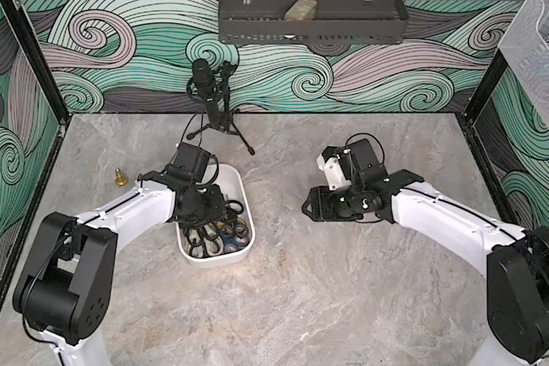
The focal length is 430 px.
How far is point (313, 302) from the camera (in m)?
0.888
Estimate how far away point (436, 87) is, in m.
1.217
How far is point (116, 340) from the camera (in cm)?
84.1
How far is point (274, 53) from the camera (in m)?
1.128
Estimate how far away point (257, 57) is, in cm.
113.8
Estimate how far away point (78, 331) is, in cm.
47.7
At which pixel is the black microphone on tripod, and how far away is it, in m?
(210, 82), 0.982 m
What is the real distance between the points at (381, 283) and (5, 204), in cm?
86.5
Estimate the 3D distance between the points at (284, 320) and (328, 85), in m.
0.649
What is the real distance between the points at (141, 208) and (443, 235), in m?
0.410
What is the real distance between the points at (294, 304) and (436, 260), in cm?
33.3
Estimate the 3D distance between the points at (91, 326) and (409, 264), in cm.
69.8
